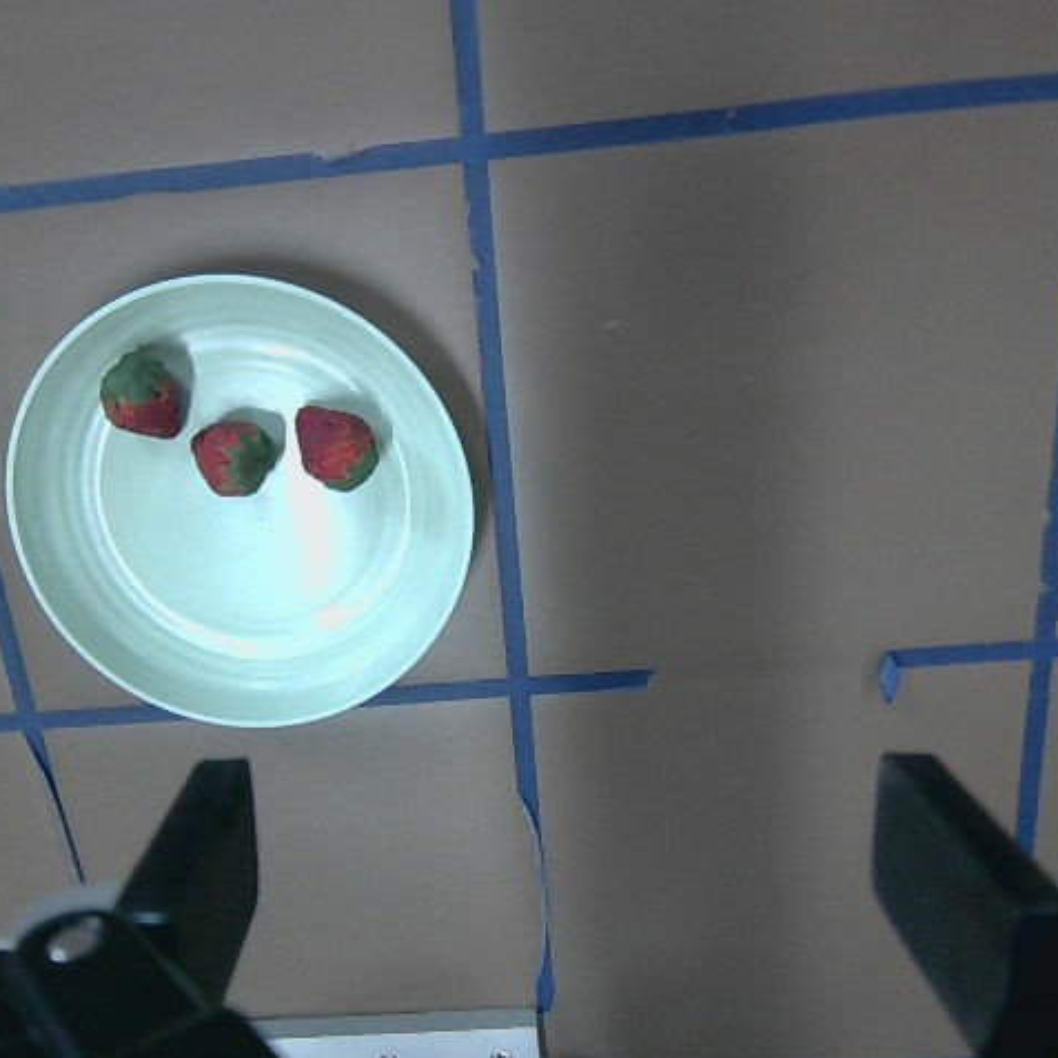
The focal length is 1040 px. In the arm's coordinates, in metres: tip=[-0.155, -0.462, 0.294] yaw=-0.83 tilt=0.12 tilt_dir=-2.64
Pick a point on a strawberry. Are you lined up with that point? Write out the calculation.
Strawberry: at (333, 438)
Going straight down, the gripper lands at: (548, 401)
Gap right in the image ≈ -0.086 m
Gap up in the image ≈ -0.008 m
Image right, in the arm's axes = (cos(yaw), sin(yaw)) = (cos(-0.83), sin(-0.83)) = (0.675, -0.738)
Image up, in the arm's axes = (-sin(yaw), cos(yaw)) = (0.738, 0.675)
Move = gap right × image right + gap up × image up = -0.086 × (0.675, -0.738) + (-0.008) × (0.738, 0.675) = (-0.064, 0.058) m
New position = tip + move = (-0.155, -0.462) + (-0.064, 0.058) = (-0.219, -0.404) m
Distance to move = √((-0.064)² + 0.058²) = 0.086 m
Lined up (within 0.02 m)? 0.086 ≥ 0.02, so no
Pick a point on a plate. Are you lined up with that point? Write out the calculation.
Plate: at (271, 608)
Going straight down, the gripper lands at: (548, 401)
Gap right in the image ≈ -0.124 m
Gap up in the image ≈ -0.093 m
Image right, in the arm's axes = (cos(yaw), sin(yaw)) = (cos(-0.83), sin(-0.83)) = (0.675, -0.738)
Image up, in the arm's axes = (-sin(yaw), cos(yaw)) = (0.738, 0.675)
Move = gap right × image right + gap up × image up = -0.124 × (0.675, -0.738) + (-0.093) × (0.738, 0.675) = (-0.152, 0.029) m
New position = tip + move = (-0.155, -0.462) + (-0.152, 0.029) = (-0.307, -0.433) m
Distance to move = √((-0.152)² + 0.029²) = 0.155 m
Lined up (within 0.02 m)? 0.155 ≥ 0.02, so no
